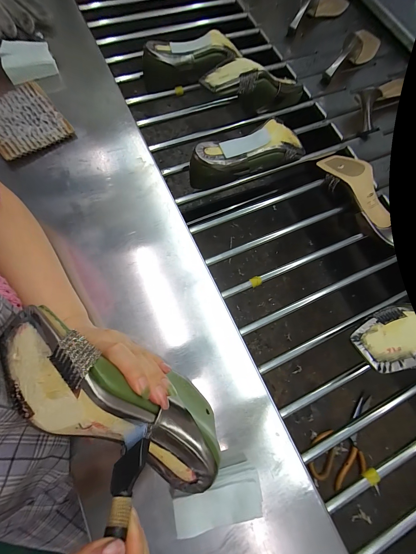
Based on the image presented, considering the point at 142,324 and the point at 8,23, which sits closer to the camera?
the point at 142,324

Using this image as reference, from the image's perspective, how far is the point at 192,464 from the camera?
0.703ft

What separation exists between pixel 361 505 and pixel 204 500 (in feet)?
1.464

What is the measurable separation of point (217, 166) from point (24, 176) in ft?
0.998

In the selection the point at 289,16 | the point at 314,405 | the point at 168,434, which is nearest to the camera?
the point at 168,434

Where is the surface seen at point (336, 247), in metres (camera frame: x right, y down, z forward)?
(0.232, -0.053, 0.441)

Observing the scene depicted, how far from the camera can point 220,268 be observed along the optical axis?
60.1cm

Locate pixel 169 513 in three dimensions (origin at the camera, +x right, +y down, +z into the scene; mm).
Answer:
(-43, 266, 274)

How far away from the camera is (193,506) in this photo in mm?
241

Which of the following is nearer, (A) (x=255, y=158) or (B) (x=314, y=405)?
(A) (x=255, y=158)

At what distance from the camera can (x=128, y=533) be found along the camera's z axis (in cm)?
16.2

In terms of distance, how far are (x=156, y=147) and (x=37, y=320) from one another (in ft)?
1.305

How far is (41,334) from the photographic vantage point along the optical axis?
196 millimetres

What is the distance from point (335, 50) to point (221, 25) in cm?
28.8

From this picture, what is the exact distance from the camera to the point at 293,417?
1.699ft

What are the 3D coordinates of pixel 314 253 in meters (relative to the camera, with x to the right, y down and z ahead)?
(0.190, -0.042, 0.433)

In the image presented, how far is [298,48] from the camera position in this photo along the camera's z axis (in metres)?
0.608

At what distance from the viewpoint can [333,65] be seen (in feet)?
1.744

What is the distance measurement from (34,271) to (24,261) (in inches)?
0.62

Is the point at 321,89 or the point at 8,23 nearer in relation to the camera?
the point at 8,23

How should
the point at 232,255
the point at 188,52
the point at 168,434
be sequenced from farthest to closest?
the point at 188,52 > the point at 232,255 > the point at 168,434

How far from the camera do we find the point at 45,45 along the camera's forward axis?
1.447 ft

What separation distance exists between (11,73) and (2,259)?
36.0 centimetres
